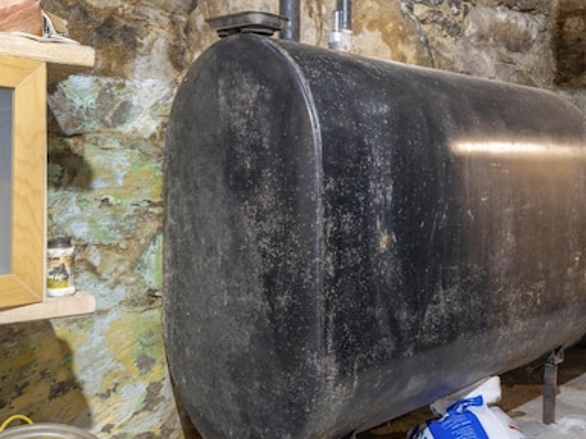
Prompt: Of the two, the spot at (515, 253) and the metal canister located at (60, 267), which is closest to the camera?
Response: metal canister located at (60, 267)

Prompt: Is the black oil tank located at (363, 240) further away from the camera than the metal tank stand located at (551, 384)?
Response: No.

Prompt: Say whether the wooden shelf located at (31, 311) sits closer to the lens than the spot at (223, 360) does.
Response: Yes.

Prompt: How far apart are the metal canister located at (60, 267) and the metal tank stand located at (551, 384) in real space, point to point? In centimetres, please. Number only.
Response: 214.7

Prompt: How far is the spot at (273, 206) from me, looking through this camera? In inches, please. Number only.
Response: 79.9

